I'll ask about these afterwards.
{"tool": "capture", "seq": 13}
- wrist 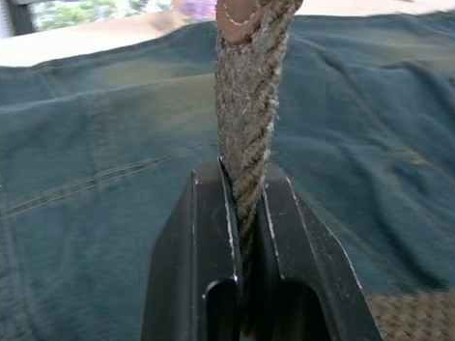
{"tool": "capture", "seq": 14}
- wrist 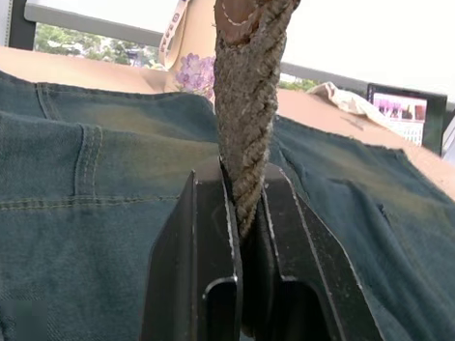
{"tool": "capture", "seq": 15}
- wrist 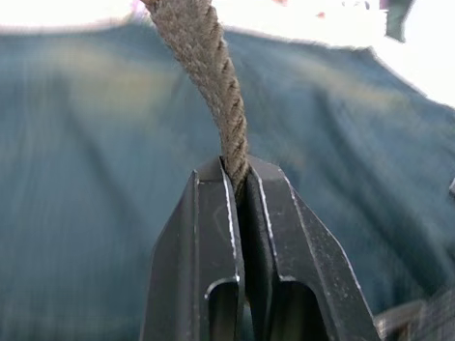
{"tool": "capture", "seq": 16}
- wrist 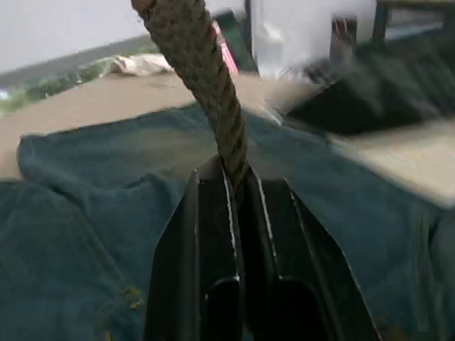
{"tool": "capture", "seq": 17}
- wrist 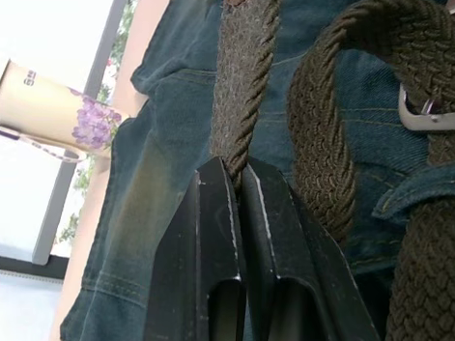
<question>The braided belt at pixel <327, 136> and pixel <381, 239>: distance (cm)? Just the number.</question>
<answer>4.1</answer>
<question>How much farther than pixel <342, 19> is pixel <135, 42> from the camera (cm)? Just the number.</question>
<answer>48.6</answer>
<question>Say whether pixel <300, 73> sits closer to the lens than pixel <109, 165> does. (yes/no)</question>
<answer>Yes</answer>
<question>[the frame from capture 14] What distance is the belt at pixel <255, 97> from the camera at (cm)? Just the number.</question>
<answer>6.7</answer>
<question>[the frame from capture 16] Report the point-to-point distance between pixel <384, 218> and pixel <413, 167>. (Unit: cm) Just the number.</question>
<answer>10.7</answer>
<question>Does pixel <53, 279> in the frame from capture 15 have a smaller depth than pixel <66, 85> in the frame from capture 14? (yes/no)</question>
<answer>Yes</answer>
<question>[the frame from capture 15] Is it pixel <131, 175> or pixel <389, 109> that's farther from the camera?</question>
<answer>pixel <389, 109></answer>
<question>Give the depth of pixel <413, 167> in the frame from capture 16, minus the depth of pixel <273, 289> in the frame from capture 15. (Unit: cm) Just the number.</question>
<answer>31.4</answer>
